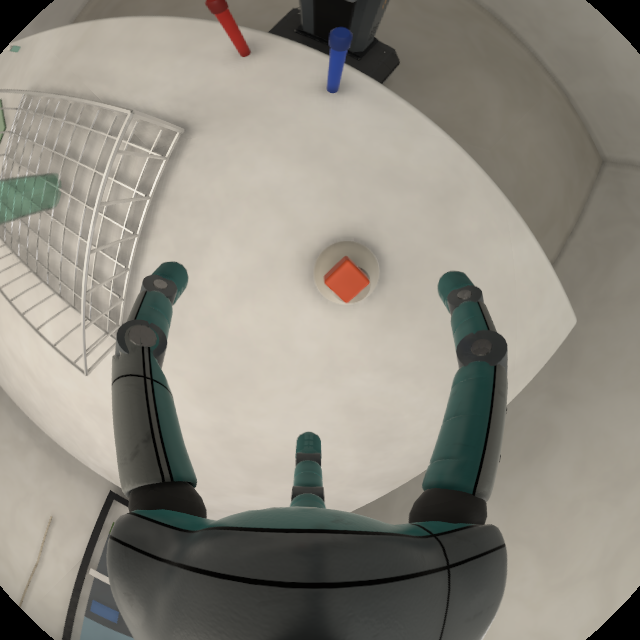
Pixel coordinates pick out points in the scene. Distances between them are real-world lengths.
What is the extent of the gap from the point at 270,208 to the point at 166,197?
0.605 feet

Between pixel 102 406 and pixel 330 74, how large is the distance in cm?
101.7

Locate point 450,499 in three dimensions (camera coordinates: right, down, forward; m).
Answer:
(0.028, 0.038, 0.039)

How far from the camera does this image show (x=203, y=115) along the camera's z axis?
268 mm

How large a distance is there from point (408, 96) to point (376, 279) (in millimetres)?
1034

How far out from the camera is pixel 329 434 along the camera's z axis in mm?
586

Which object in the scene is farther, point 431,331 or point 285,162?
point 431,331

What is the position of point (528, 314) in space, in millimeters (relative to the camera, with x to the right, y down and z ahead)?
(477, -13, 435)

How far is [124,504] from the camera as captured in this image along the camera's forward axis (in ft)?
3.381

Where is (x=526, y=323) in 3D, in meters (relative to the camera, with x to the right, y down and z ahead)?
(0.481, 0.008, 0.446)

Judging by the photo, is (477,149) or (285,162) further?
(477,149)

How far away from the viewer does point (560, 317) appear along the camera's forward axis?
440mm

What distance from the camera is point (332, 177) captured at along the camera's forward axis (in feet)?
1.073

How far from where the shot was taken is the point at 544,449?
725mm

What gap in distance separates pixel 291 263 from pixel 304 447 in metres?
0.294

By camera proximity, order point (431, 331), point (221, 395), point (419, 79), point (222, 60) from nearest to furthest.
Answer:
1. point (222, 60)
2. point (431, 331)
3. point (221, 395)
4. point (419, 79)

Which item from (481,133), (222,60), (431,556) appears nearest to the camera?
(431,556)

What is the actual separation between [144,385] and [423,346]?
1.588ft

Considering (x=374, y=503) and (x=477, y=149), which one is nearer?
(x=477, y=149)

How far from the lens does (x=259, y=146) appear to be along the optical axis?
0.301 m

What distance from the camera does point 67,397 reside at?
579 millimetres

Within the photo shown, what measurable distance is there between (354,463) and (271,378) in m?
0.403

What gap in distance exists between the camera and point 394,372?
49.4 cm
